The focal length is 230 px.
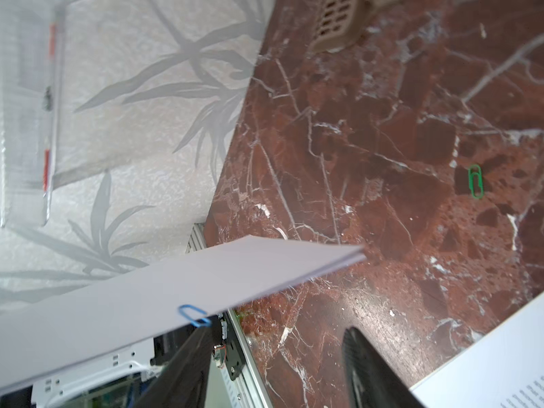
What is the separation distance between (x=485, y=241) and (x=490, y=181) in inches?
1.94

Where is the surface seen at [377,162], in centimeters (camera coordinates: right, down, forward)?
(12.8, -4.7, 27.7)

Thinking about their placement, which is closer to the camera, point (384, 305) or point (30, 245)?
point (384, 305)

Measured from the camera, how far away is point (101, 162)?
541 mm

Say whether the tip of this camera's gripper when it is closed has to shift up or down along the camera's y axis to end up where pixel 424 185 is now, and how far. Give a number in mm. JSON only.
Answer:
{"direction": "up", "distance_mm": 69}

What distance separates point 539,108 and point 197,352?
28.0 cm

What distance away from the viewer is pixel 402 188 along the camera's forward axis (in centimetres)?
25.2

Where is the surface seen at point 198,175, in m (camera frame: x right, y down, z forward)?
(-0.214, -0.077, 0.673)

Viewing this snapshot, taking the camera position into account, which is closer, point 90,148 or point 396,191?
point 396,191

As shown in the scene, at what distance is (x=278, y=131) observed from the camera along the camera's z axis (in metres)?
0.434

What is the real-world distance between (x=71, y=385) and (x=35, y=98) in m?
0.479

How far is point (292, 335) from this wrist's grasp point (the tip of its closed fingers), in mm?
317

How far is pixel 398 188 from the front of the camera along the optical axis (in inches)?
10.07

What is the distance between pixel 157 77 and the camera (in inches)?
19.75

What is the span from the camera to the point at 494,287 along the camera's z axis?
19.0 cm

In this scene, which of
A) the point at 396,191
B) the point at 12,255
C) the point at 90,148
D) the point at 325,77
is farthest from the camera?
the point at 12,255

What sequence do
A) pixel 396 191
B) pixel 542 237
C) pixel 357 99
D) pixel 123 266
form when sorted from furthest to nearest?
pixel 123 266
pixel 357 99
pixel 396 191
pixel 542 237

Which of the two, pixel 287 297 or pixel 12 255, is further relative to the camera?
pixel 12 255

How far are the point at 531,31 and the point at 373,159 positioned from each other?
152mm

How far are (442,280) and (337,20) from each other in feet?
1.066

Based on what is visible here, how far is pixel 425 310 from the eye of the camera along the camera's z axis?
22.8 centimetres

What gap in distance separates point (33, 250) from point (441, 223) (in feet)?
2.741

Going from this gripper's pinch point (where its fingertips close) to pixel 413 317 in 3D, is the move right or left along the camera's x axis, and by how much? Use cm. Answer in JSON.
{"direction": "right", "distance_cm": 14.6}

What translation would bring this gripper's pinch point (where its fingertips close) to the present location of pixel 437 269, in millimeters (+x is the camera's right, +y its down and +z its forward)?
(161, 9, 128)

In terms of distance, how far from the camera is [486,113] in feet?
0.659

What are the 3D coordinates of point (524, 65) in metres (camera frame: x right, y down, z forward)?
(0.206, -0.105, 0.185)

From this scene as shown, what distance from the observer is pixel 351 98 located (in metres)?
0.312
